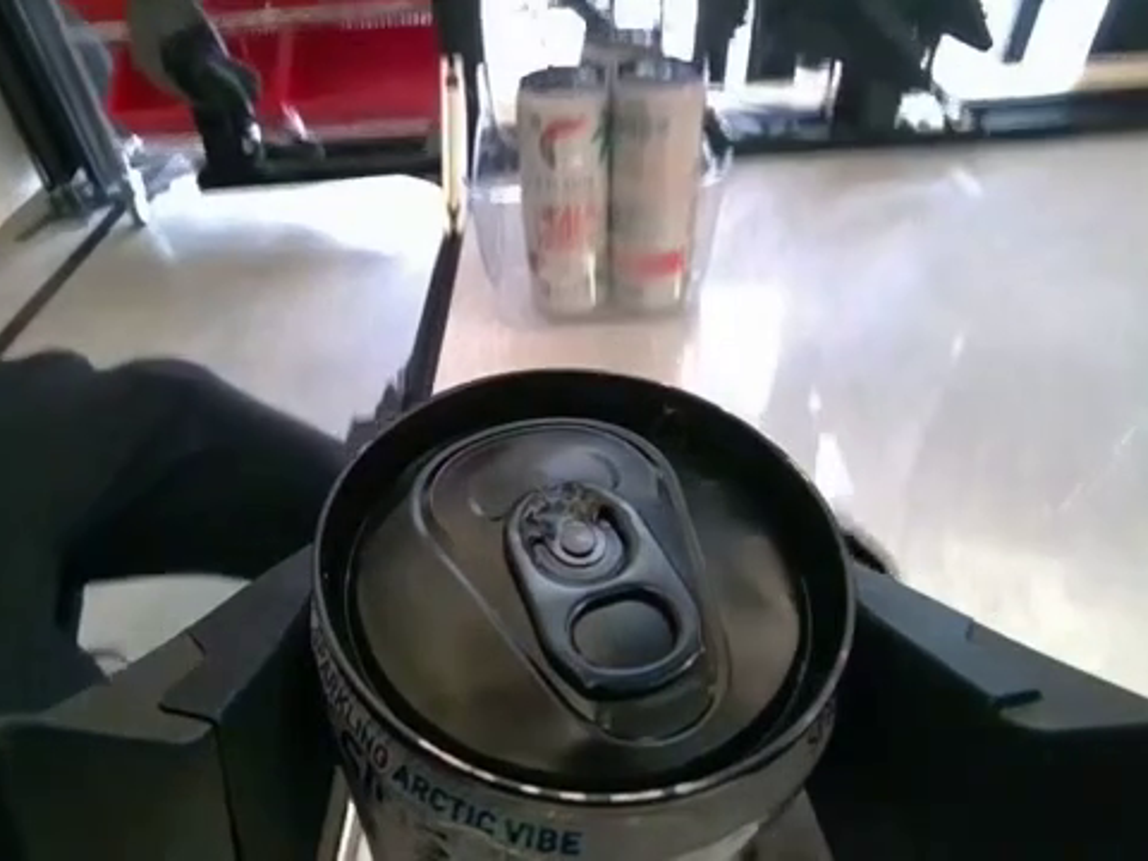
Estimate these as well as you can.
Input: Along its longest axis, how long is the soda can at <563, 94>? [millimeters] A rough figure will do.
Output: Around 156 mm
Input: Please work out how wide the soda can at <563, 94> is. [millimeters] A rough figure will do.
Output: Around 52 mm
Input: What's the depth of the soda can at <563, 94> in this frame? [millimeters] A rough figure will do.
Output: Around 444 mm
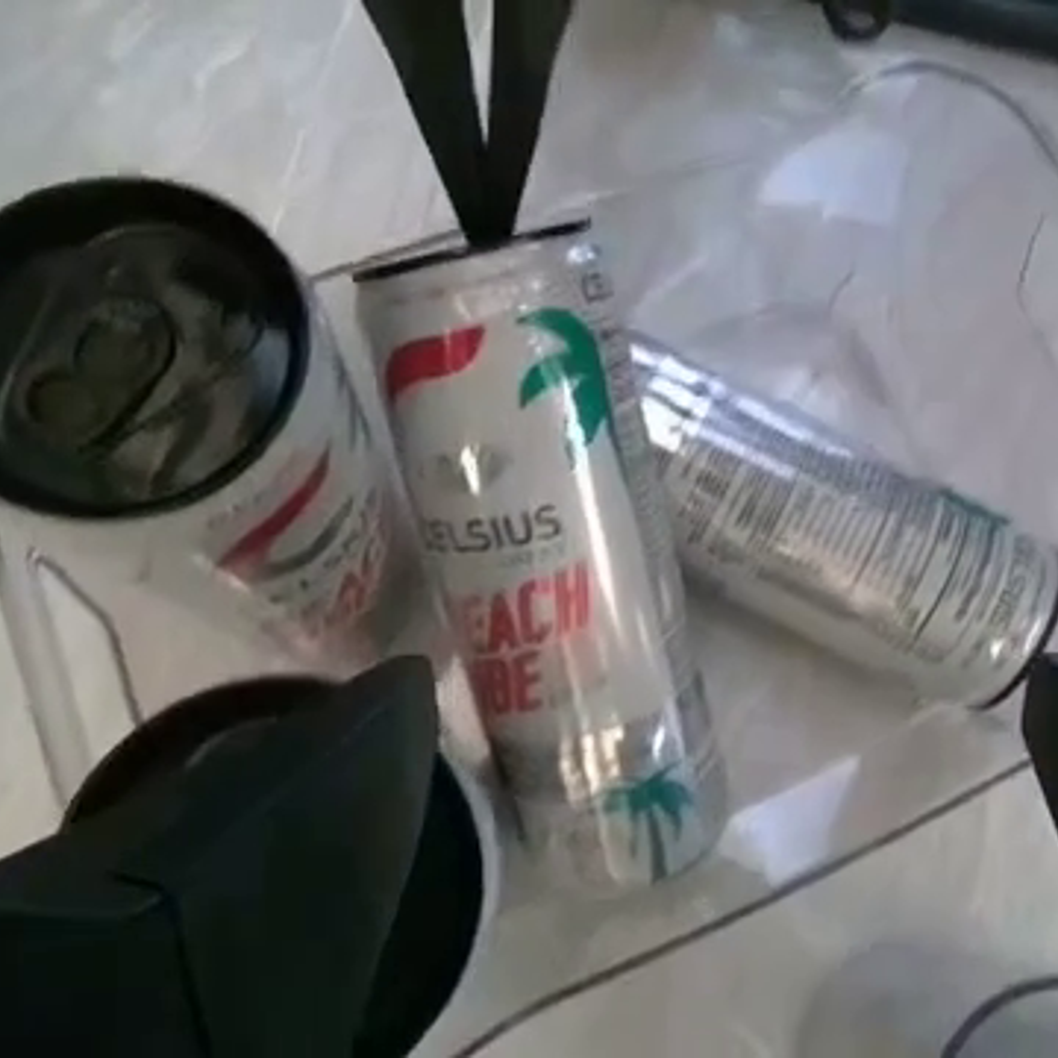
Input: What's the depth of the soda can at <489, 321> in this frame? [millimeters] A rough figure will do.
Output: Around 195 mm
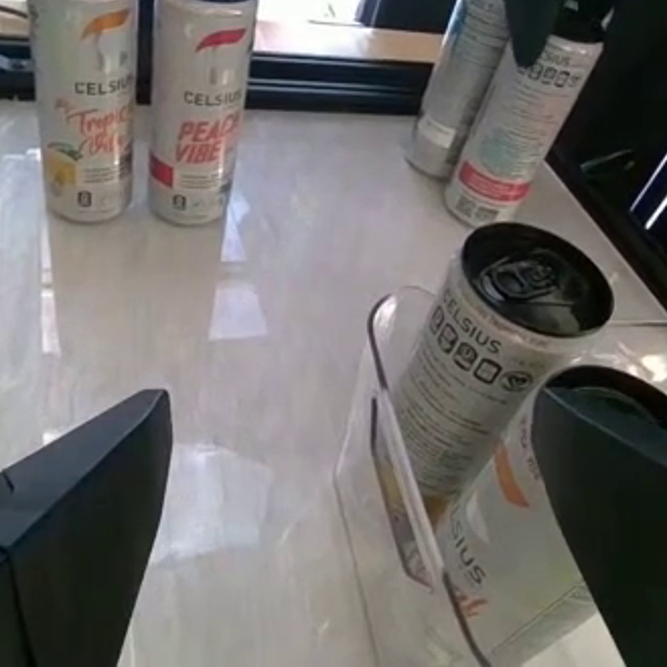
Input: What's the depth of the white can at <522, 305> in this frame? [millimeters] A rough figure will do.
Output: Around 218 mm
